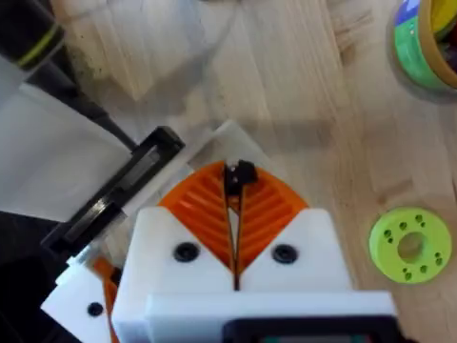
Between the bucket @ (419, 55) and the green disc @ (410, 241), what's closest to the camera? bucket
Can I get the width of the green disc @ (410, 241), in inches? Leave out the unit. 3.5
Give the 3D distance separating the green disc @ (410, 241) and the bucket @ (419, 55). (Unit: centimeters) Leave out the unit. 21.1
